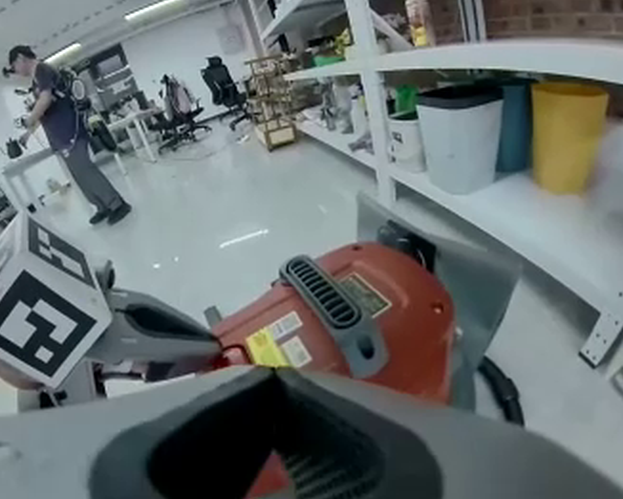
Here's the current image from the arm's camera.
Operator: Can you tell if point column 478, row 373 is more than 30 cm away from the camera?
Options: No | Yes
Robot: Yes
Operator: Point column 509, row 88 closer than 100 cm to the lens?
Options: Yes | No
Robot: Yes
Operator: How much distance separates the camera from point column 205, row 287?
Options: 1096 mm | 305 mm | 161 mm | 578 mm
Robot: 1096 mm
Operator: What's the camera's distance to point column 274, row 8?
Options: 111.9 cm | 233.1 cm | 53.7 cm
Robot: 233.1 cm
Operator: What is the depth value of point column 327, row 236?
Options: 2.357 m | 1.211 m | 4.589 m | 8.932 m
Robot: 1.211 m
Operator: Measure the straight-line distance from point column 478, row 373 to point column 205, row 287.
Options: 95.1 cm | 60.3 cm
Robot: 95.1 cm
